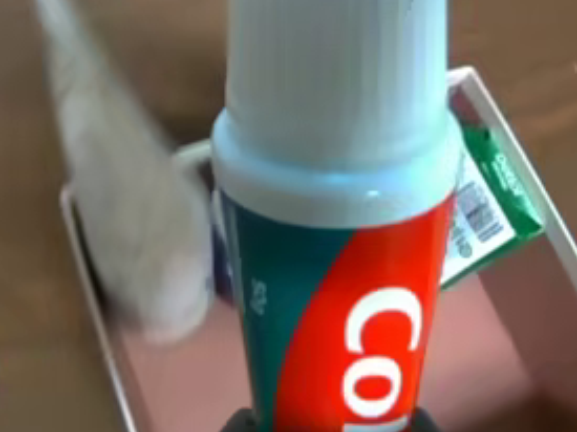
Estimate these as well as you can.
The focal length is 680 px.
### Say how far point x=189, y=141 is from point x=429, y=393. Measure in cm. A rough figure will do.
About 19 cm, straight-line.

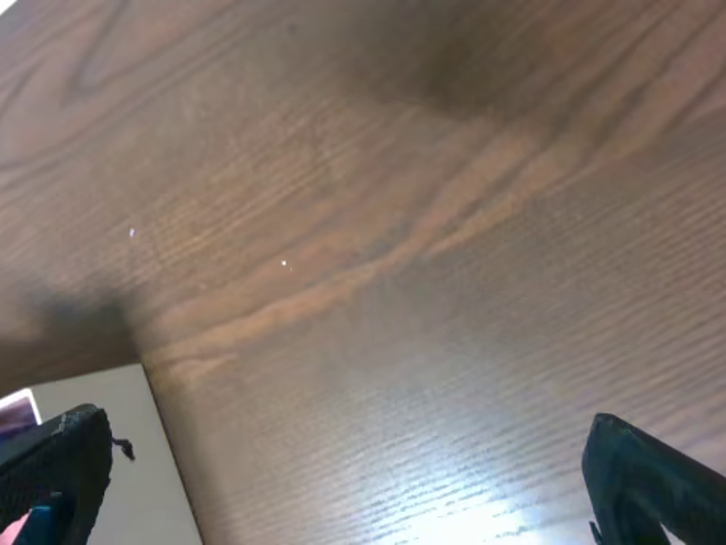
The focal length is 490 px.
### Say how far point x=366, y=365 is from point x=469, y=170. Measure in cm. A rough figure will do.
About 13 cm, straight-line.

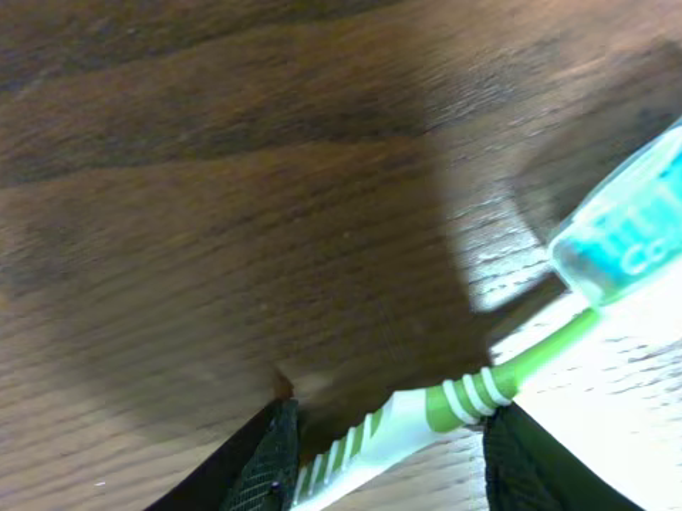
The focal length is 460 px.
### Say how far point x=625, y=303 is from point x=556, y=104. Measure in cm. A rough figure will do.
About 3 cm, straight-line.

